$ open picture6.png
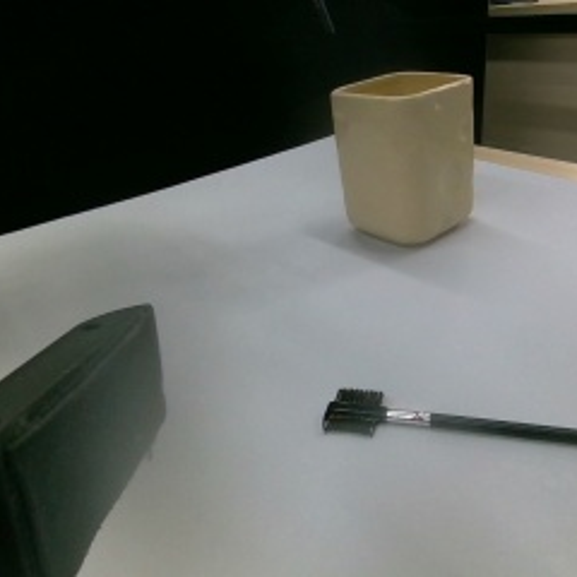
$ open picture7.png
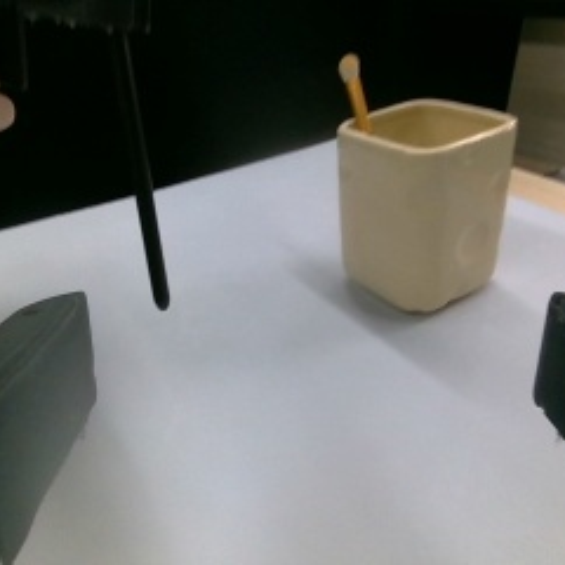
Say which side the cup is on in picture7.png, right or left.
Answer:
right
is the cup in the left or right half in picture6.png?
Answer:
right
